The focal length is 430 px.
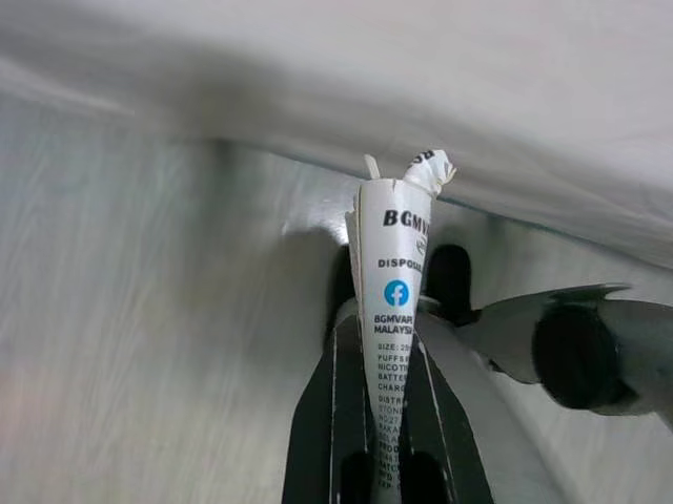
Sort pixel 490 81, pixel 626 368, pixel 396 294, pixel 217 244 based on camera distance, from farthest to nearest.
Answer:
pixel 217 244 > pixel 626 368 > pixel 490 81 > pixel 396 294

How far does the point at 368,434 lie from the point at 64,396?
746mm

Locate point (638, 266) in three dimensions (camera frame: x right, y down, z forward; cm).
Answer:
(44.5, 2.2, 63.6)

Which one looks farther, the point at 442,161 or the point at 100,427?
the point at 100,427

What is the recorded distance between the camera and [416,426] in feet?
0.226

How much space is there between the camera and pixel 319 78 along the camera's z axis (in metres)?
0.239

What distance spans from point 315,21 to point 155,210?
50.2 cm

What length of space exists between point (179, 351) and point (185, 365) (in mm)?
24

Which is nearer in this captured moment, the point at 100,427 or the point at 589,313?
the point at 589,313

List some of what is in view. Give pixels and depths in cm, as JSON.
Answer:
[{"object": "flattened white paper box", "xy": [393, 324], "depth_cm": 7.4}]

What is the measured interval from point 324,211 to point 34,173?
1.400 feet

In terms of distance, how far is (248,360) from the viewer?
644 mm

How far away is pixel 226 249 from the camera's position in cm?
62.8

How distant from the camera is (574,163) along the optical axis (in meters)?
0.258

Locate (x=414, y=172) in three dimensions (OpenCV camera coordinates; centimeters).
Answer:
(1.3, -1.4, 7.6)

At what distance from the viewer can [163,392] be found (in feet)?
2.133

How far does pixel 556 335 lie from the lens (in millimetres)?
347

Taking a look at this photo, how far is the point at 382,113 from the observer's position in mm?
259
